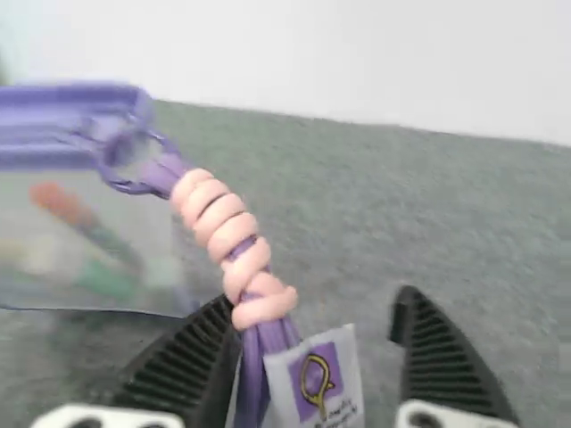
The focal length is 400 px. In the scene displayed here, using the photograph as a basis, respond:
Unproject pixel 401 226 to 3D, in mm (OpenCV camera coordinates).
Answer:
(105, 12, 395)

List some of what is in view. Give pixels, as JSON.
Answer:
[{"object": "purple tag", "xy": [316, 383]}]

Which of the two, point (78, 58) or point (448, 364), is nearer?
point (448, 364)

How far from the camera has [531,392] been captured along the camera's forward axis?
285 millimetres

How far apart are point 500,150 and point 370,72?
19.0cm

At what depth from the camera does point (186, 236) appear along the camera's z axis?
0.363 meters

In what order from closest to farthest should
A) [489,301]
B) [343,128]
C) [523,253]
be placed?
1. [489,301]
2. [523,253]
3. [343,128]

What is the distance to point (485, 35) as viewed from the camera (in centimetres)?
44.7

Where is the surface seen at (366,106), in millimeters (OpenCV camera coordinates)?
(92, -138, 516)

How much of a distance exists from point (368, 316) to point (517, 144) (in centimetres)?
34.6

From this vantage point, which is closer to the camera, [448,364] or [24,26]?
[448,364]

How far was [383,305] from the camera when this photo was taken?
0.327 m

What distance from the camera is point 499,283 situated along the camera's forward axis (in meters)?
0.353

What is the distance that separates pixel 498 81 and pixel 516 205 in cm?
15.8

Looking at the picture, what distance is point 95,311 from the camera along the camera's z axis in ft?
0.998

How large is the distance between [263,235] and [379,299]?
118 mm

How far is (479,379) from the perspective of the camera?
83mm

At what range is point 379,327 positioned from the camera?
1.022ft
